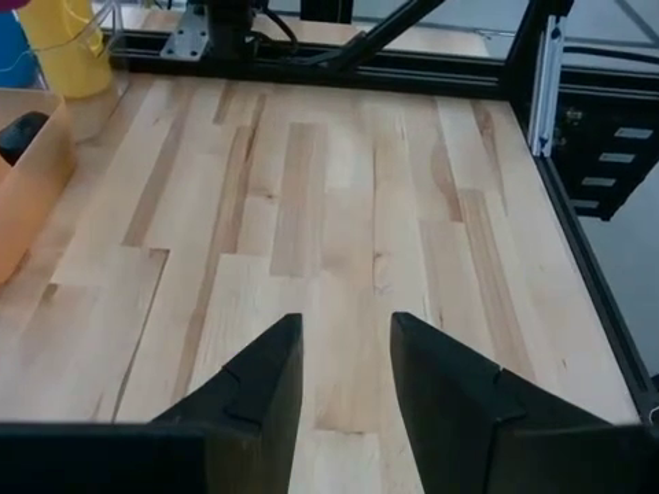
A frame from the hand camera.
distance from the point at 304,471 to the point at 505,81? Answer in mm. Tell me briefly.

It's about 511 mm.

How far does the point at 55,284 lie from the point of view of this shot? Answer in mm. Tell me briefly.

The camera is 345 mm from the point at 55,284.

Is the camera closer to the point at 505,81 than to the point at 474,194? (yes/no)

no

